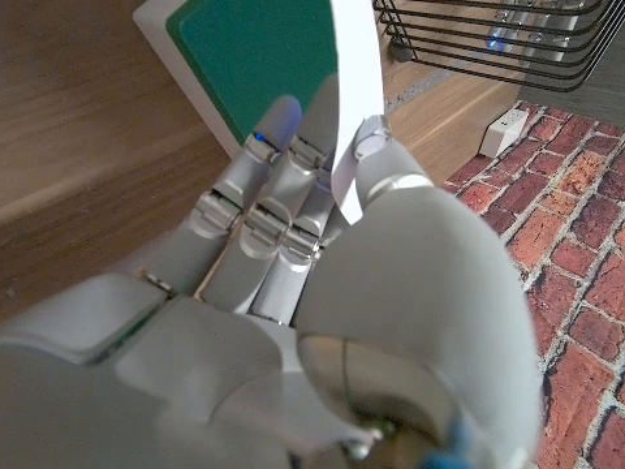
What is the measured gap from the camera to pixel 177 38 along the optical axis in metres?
0.166

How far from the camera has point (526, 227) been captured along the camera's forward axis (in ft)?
2.055

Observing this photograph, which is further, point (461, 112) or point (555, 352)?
point (461, 112)

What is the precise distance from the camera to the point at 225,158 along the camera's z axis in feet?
0.965

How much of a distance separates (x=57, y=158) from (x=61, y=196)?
26 millimetres

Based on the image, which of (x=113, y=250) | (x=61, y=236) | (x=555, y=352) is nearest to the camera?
(x=61, y=236)

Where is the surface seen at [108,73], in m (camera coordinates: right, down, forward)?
(-0.143, -0.104, 0.203)

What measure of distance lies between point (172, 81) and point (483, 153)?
0.815 m

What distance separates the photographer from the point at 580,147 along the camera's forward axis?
795 millimetres

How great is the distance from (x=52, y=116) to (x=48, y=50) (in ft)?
0.120

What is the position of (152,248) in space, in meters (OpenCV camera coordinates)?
(-0.157, 0.013, 0.280)

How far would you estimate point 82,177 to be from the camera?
21.7cm

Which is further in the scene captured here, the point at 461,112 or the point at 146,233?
the point at 461,112

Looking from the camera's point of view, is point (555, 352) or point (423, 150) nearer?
point (555, 352)

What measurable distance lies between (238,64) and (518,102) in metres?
1.045

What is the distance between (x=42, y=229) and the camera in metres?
0.212

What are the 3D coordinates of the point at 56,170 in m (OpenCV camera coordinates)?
(-0.184, -0.043, 0.204)

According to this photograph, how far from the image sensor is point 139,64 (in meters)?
0.213

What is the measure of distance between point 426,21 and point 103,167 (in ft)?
1.447

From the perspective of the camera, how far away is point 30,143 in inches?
7.45

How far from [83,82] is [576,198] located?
35.19 inches

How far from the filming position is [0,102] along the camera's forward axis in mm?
173

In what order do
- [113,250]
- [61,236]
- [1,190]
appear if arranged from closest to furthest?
[1,190] → [61,236] → [113,250]
